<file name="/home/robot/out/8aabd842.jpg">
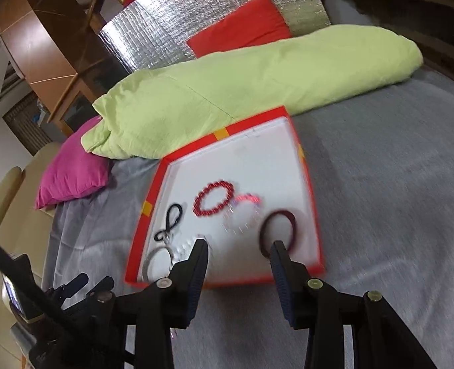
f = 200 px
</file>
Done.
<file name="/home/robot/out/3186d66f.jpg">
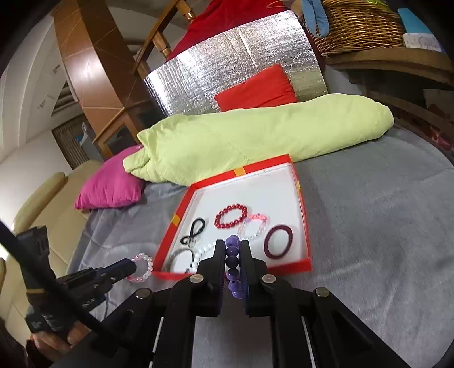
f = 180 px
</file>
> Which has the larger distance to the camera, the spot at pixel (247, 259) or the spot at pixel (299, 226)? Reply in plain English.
The spot at pixel (299, 226) is further away.
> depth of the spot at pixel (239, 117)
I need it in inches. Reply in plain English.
It's about 17.2 inches away.
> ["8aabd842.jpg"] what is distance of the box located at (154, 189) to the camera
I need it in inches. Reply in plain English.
The camera is 14.7 inches from the box located at (154, 189).
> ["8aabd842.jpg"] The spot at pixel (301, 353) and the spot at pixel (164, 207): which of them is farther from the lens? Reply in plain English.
That would be the spot at pixel (164, 207).
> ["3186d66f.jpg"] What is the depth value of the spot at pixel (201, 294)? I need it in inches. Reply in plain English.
I'd estimate 2.9 inches.
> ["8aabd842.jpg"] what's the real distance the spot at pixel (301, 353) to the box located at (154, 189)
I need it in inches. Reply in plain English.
Straight line: 13.7 inches.
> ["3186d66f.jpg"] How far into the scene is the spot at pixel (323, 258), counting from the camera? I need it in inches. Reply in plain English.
The camera is 7.5 inches from the spot at pixel (323, 258).
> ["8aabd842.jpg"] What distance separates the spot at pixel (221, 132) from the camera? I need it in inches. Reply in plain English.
About 14.4 inches from the camera.
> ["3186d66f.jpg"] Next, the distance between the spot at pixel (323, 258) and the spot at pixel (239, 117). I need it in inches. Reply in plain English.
Around 15.6 inches, point to point.
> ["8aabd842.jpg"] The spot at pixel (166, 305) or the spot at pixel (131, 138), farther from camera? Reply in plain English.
It's the spot at pixel (131, 138).
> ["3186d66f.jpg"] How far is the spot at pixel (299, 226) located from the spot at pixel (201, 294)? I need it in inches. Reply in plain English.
Roughly 8.1 inches.
